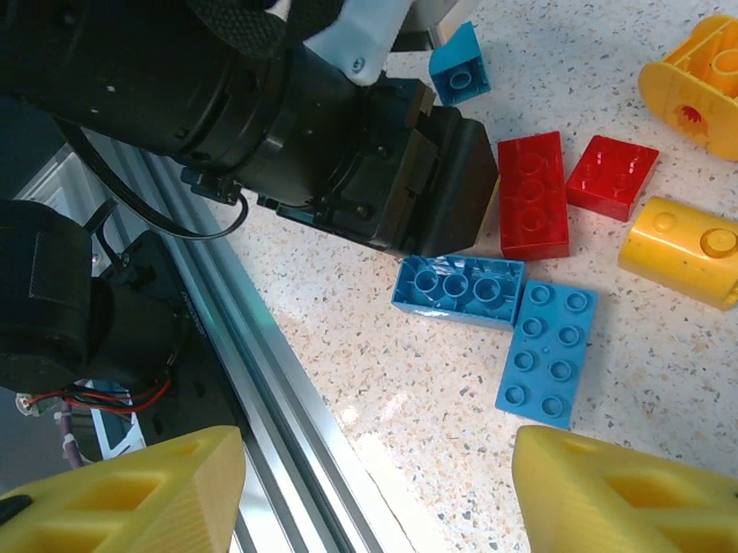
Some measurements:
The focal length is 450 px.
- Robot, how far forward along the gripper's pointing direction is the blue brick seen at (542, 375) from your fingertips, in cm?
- 9.5 cm.
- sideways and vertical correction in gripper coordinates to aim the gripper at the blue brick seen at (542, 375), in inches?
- Right by 3.0 in, down by 2.2 in.
